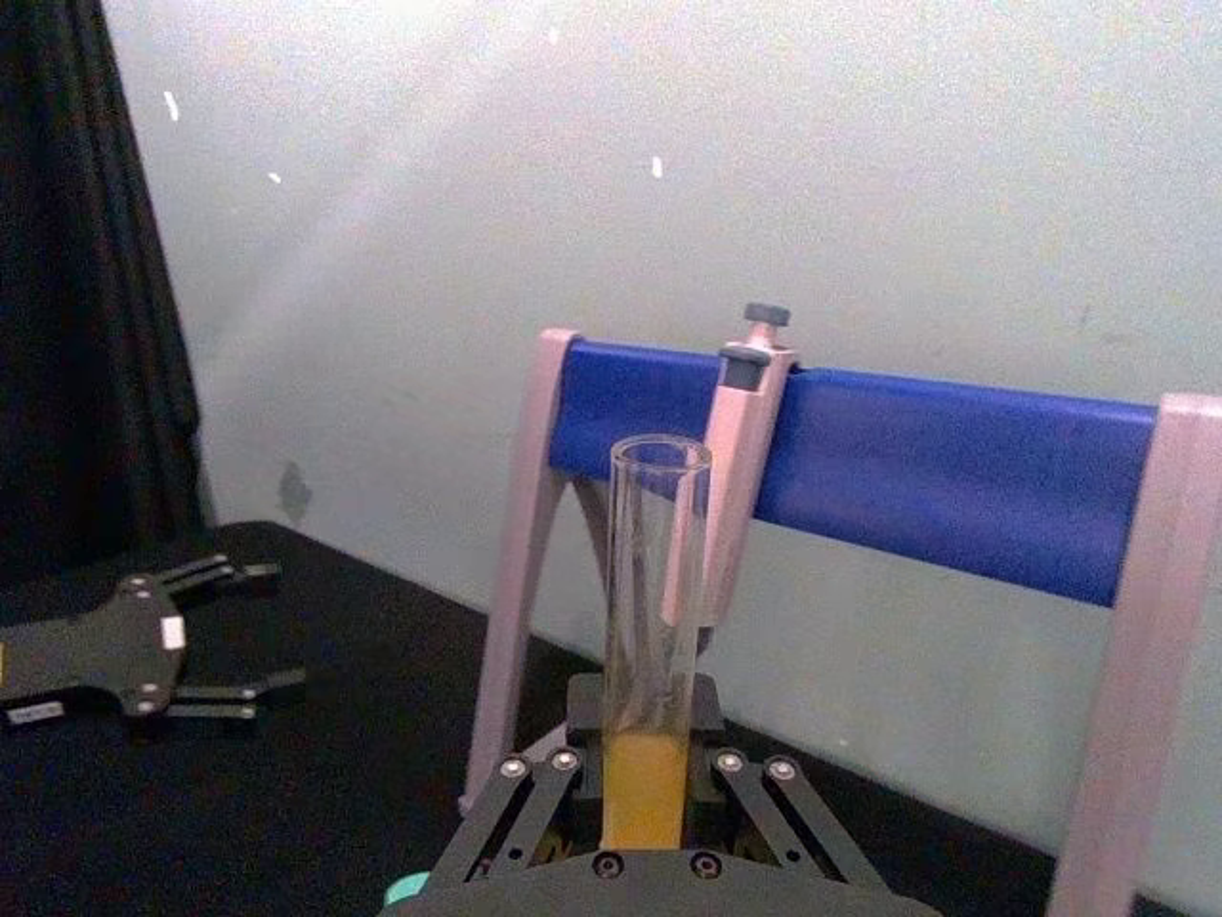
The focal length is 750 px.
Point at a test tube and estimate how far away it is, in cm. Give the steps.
Pixel: (659, 631)
Endpoints: (606, 640), (696, 643)
Apparent size = sqrt((696 - 606)^2 + (643 - 640)^2) = 90 px
True size ≈ 1.5 cm
Distance = focal length * true size / apparent size = 750 * 1.5 / 90 = 12.5 cm
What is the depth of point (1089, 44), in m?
0.32
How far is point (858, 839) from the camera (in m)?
0.41
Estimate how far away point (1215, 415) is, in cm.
22.8
